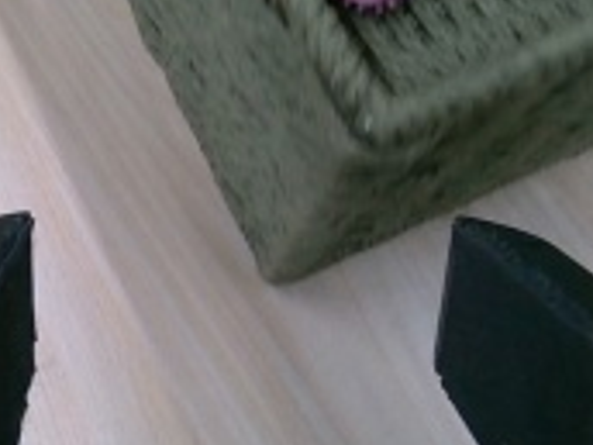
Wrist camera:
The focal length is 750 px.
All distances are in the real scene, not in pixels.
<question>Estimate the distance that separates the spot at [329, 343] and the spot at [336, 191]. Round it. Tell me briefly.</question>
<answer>Estimated: 10 cm.</answer>
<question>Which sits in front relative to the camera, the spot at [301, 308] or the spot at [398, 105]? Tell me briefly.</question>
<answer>the spot at [398, 105]</answer>
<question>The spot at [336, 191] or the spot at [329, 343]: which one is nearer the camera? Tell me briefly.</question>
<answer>Looks like the spot at [336, 191].</answer>
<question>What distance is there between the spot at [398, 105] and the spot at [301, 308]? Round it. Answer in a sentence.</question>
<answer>It's about 12 cm.</answer>
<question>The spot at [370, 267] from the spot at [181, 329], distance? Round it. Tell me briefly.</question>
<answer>Around 6 cm.</answer>
